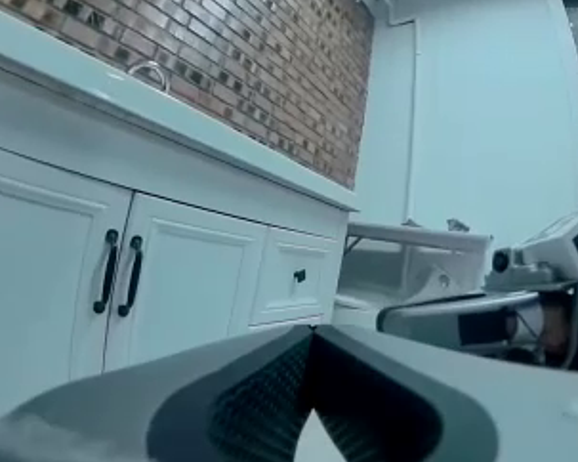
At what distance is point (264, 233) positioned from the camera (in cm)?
63.1

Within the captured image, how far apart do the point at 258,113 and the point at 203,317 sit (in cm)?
89.4

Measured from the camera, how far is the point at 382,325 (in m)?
0.18

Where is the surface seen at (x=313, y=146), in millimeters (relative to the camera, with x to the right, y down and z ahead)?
(131, -445, 1462)

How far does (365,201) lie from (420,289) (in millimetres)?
809

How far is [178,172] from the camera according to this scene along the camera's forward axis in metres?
0.45

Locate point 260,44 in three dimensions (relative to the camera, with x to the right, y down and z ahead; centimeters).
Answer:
(-13.2, -80.4, 108.1)

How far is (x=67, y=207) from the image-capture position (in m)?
0.34

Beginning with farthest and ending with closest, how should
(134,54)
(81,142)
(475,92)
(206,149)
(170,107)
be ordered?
(475,92)
(134,54)
(206,149)
(170,107)
(81,142)

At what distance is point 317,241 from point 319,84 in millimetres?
1045

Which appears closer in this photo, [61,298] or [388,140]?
[61,298]

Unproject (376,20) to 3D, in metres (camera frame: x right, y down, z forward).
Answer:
(0.703, -1.655, 1.836)

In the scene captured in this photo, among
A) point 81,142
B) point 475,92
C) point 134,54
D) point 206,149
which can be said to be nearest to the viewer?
point 81,142

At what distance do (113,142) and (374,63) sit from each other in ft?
6.61

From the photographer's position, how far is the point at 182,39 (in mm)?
826

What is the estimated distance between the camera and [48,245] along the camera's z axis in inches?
12.91

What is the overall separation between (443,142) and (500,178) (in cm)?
38.6

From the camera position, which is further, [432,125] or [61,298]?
[432,125]

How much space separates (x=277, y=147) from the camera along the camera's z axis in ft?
4.13

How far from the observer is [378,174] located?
5.643 ft

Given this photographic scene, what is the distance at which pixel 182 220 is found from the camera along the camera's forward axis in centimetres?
47.6

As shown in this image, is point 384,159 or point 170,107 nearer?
point 170,107

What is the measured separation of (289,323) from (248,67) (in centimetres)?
98.0
